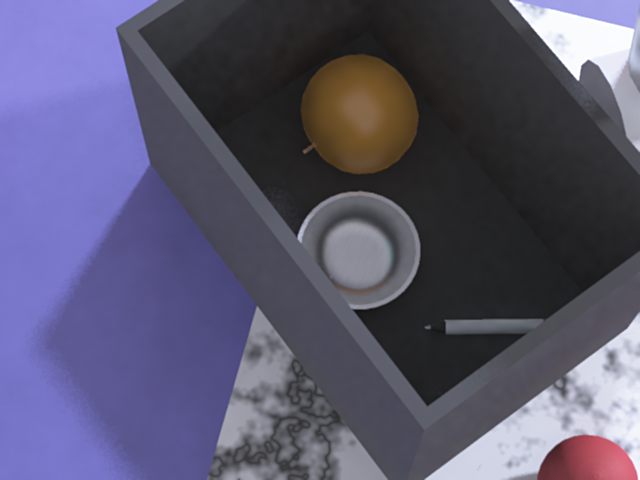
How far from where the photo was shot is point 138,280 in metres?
1.112

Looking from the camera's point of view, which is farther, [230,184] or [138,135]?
[138,135]

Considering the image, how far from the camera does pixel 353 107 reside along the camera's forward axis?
1.064 metres

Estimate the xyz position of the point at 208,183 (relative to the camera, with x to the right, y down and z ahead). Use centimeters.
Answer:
(-6.9, -3.5, 97.7)

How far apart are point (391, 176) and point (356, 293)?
0.094m

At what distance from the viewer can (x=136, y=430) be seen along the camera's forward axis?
1.077 meters

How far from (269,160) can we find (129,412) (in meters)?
0.208

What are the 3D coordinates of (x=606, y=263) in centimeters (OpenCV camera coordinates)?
(18.9, 1.5, 103.5)

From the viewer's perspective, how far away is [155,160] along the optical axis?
3.636 ft

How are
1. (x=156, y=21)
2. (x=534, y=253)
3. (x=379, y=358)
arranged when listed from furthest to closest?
(x=534, y=253)
(x=156, y=21)
(x=379, y=358)

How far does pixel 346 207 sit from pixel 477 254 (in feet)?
0.325

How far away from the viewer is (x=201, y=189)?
1014mm

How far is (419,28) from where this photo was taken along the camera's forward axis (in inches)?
42.29

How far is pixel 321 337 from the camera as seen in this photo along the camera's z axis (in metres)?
0.959

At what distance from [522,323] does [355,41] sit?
24.8 cm

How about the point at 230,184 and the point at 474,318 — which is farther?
the point at 474,318

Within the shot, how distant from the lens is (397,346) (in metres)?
1.095
